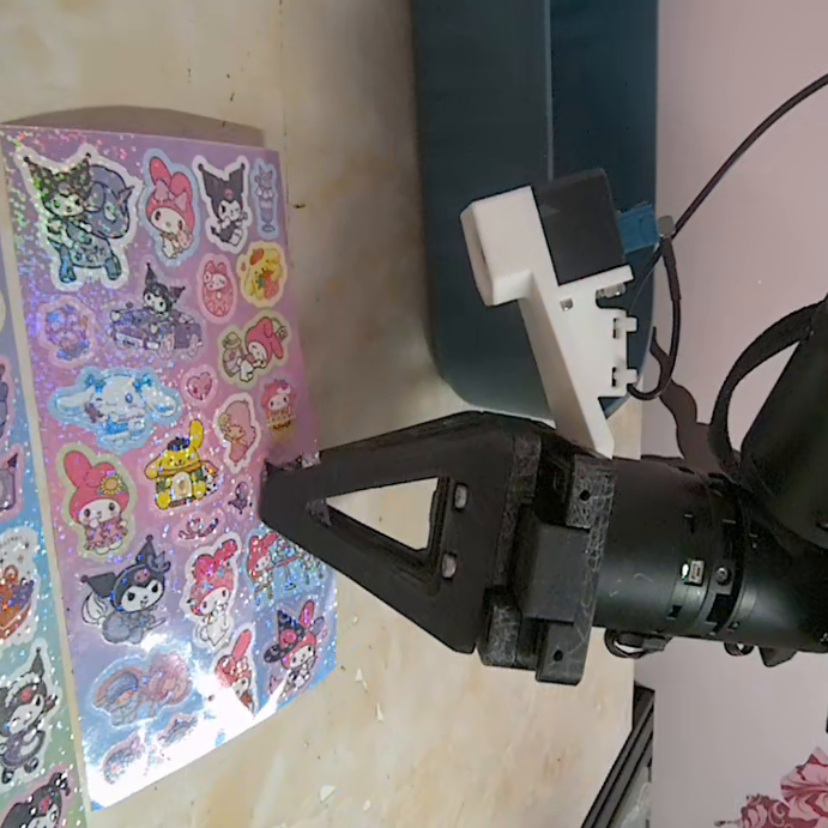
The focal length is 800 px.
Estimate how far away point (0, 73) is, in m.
0.180
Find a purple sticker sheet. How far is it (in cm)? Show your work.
Pixel: (165, 358)
Endpoints: (138, 136), (215, 746)
Span in pixels = sqrt((215 - 138)**2 + (746 - 136)**2) = 615 px
Actual span ~ 17.2 cm
Depth = focal length * actual span / span in pixels = 800 * 17.2 / 615 = 22.4 cm
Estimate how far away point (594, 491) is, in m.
0.229
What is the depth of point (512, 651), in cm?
24.0
